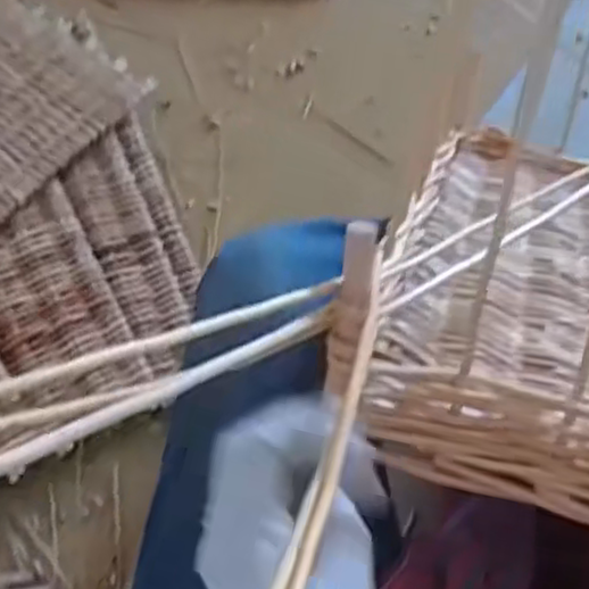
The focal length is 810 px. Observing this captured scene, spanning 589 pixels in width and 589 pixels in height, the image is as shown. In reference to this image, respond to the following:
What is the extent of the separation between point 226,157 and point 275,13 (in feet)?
0.710

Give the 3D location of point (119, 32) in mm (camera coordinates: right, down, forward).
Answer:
(-229, -344, 1039)

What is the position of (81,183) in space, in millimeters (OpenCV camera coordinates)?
(-240, -125, 905)

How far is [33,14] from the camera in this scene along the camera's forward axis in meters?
0.973

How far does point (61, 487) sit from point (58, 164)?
13.58 inches

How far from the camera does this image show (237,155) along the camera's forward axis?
96.1cm

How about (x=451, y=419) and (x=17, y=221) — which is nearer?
(x=451, y=419)

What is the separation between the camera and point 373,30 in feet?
3.323

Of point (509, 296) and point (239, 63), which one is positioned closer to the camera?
point (509, 296)

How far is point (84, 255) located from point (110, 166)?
11.8cm

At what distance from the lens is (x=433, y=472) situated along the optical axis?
1.421 feet

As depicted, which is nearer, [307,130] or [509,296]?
[509,296]

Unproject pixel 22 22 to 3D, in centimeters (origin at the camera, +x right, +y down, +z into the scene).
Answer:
(-33.2, -33.2, 96.3)

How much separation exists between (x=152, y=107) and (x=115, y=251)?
0.199 metres

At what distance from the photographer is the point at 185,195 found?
37.20 inches

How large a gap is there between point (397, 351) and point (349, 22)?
0.644 metres

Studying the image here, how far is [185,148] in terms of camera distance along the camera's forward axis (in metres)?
0.977

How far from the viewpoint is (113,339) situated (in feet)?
2.761

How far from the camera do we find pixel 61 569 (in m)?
0.817

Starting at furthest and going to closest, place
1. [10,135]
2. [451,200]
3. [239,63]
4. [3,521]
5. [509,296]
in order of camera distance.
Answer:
[239,63] → [10,135] → [3,521] → [451,200] → [509,296]

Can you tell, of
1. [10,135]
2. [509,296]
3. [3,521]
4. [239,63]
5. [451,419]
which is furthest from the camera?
[239,63]

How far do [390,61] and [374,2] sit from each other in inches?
3.15

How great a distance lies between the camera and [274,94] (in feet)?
3.238
